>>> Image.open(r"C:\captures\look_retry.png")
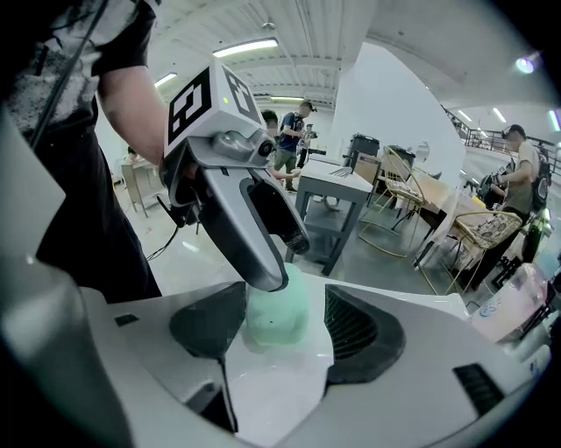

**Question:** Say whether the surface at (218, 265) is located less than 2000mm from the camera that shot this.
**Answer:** Yes.

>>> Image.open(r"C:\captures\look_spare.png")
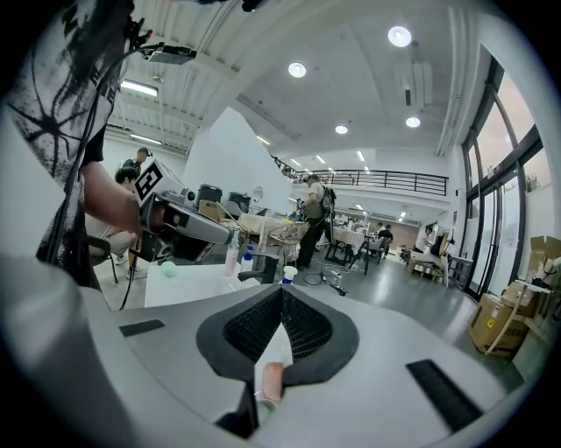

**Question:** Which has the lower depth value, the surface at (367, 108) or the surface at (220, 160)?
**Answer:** The surface at (220, 160).

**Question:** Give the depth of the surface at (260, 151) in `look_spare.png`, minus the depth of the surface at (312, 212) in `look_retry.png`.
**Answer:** 3240mm.

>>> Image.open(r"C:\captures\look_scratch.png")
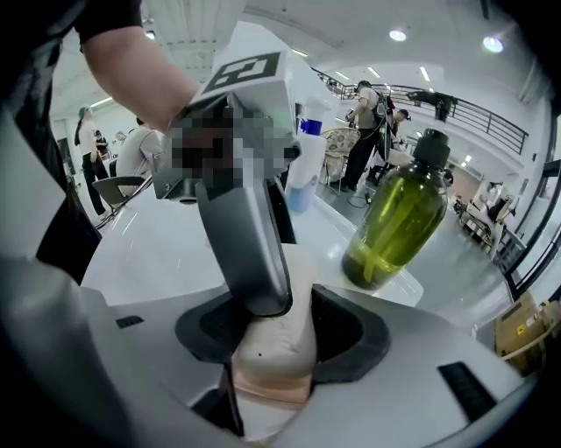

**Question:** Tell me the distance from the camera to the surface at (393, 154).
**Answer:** 1638mm.

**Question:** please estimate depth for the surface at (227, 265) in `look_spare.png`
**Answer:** 521mm.

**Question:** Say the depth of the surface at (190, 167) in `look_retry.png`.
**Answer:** 106mm.

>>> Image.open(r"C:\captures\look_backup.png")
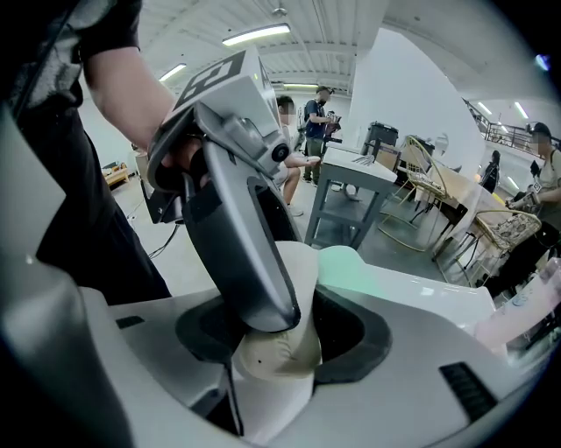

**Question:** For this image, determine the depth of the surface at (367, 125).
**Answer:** 1882mm.

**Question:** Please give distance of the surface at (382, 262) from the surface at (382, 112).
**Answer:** 2751mm.

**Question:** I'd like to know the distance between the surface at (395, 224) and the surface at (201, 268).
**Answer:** 1793mm.

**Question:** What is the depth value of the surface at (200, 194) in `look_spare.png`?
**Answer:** 2723mm.

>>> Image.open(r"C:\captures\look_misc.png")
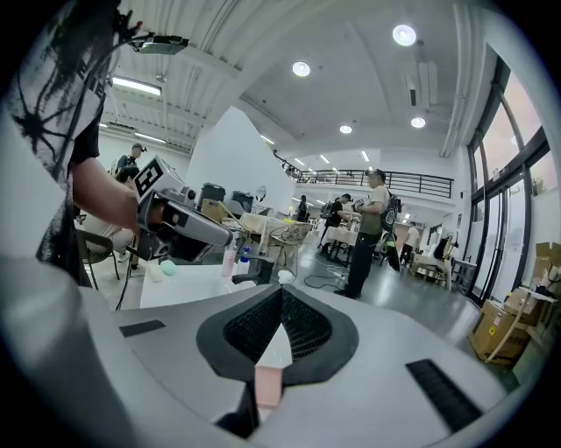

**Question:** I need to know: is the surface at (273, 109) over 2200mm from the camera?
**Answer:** Yes.

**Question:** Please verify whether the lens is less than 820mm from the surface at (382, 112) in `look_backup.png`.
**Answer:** No.

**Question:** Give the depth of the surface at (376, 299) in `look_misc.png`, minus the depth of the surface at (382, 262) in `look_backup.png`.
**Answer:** 662mm.

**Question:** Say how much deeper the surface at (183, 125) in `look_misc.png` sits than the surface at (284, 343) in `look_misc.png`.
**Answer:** 2606mm.

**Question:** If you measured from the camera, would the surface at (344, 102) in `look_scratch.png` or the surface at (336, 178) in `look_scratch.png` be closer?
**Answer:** The surface at (336, 178) in `look_scratch.png`.

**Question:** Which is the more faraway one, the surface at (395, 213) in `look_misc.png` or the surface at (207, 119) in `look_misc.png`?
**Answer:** The surface at (207, 119) in `look_misc.png`.

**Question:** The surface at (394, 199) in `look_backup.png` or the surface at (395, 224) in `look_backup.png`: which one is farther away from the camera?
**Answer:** The surface at (394, 199) in `look_backup.png`.

